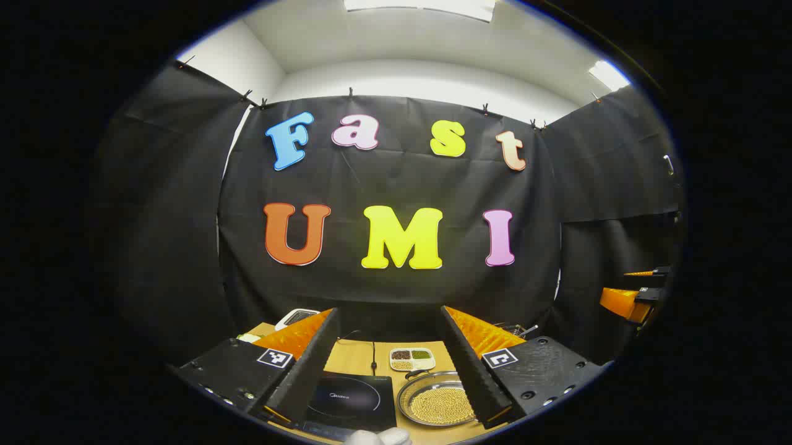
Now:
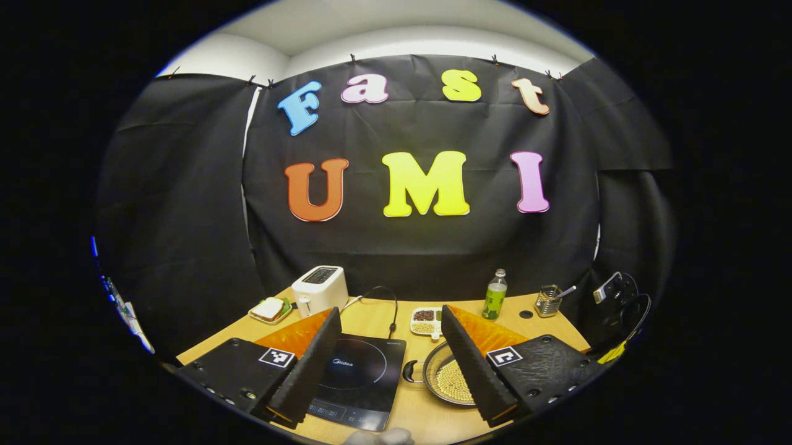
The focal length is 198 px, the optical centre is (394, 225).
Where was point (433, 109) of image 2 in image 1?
[418, 162]
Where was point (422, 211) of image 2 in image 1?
[398, 264]
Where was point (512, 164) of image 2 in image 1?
[484, 222]
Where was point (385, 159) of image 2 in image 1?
[366, 211]
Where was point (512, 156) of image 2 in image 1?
[485, 214]
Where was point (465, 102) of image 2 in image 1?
[449, 157]
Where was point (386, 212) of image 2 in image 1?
[364, 264]
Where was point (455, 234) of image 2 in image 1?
[427, 285]
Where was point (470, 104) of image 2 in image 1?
[453, 160]
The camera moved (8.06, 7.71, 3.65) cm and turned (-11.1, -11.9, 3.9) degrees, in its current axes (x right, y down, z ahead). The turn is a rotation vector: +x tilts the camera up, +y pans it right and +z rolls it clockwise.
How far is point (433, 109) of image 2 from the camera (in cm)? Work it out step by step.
In image 1: (418, 162)
Lens distortion: too large to triangulate
Depth ≈ 67.9 cm
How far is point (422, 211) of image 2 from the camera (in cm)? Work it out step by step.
In image 1: (398, 264)
Lens distortion: small
Corrected for the turn = (398, 264) rotated by (11.1, 11.9, -3.9) degrees = (441, 224)
Disparity in x = 441 - 422 = 19 px
Pixels from centre = 441 - 394 = 47 px
Depth = (focal length × move right - pixels from centre × move ahead) / disparity = (198 × 8.06 - 47 × 3.65) / 19 = (1595.88 - 171.55) / 19 = 1424.33 / 19 = 75.0 cm
